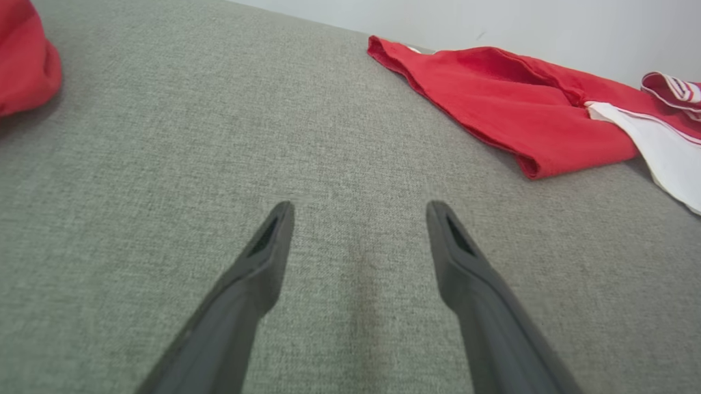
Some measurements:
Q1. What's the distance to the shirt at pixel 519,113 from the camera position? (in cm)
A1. roughly 25.0 cm

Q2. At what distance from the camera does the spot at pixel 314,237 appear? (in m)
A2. roughly 0.151 m

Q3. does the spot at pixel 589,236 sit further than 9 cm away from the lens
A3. yes

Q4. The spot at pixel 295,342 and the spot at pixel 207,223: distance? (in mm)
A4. roughly 61 mm

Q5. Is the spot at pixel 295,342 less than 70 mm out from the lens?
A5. no

